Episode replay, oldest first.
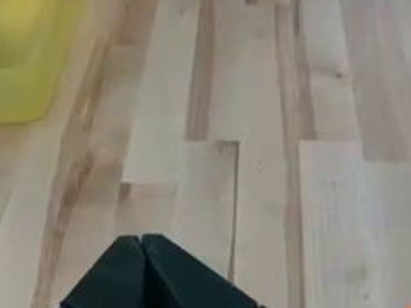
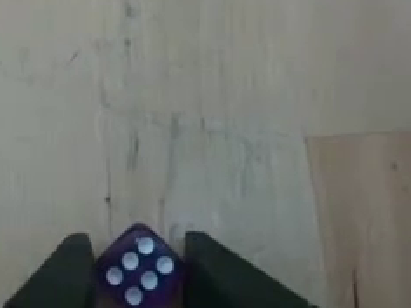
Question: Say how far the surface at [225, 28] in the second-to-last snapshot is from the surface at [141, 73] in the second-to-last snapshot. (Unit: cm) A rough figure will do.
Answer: 10 centimeters

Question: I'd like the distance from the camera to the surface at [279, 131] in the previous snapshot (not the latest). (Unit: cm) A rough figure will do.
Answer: 46 centimeters

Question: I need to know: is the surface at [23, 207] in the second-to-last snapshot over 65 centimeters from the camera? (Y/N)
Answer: N

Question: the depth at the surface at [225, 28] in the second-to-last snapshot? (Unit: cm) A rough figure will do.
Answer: 55 centimeters

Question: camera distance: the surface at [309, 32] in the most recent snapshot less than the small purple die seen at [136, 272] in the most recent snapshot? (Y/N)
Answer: N

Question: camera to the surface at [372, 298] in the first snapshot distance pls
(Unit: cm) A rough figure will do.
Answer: 36 centimeters

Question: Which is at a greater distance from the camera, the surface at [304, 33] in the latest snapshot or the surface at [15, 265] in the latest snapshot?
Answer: the surface at [304, 33] in the latest snapshot

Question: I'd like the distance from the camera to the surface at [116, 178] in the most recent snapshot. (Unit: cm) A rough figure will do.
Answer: 11 centimeters

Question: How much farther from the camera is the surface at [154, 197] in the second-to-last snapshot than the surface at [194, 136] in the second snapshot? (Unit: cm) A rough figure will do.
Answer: 30 centimeters

